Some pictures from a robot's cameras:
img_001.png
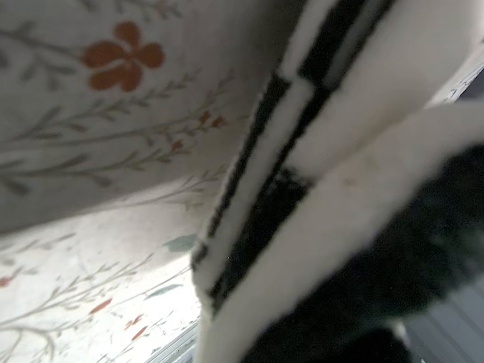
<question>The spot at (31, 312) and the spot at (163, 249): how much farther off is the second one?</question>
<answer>around 3.1 cm</answer>
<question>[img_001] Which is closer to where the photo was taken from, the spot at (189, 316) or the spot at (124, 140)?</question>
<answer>the spot at (124, 140)</answer>
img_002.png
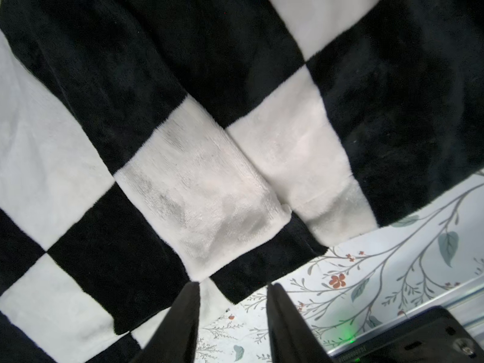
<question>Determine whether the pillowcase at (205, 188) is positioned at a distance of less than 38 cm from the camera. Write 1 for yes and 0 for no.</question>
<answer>1</answer>
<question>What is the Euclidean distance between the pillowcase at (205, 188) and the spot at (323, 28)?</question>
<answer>around 14.5 cm</answer>
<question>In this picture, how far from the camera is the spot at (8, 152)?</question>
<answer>around 20.0 cm</answer>
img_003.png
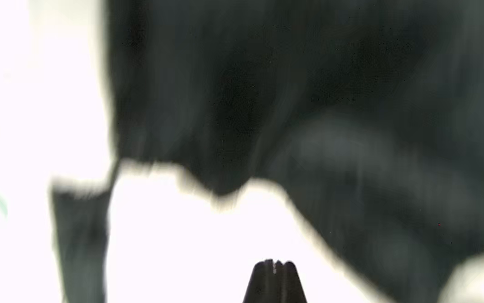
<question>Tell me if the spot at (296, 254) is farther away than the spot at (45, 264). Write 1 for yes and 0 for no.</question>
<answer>0</answer>
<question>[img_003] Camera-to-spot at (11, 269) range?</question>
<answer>around 21.6 cm</answer>
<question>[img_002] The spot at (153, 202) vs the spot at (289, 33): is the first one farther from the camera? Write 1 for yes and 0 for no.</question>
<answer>1</answer>
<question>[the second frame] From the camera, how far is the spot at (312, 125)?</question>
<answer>around 16.2 cm</answer>
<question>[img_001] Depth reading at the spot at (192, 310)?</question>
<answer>around 23.8 cm</answer>
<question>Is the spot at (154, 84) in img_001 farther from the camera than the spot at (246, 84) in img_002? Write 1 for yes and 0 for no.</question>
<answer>0</answer>
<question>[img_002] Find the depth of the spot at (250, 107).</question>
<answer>around 16.1 cm</answer>
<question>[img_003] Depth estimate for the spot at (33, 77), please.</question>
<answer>around 15.7 cm</answer>
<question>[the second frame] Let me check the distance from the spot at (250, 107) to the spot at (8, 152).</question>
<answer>around 24.9 cm</answer>
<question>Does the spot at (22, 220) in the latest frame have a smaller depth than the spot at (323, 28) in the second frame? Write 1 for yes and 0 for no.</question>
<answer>0</answer>
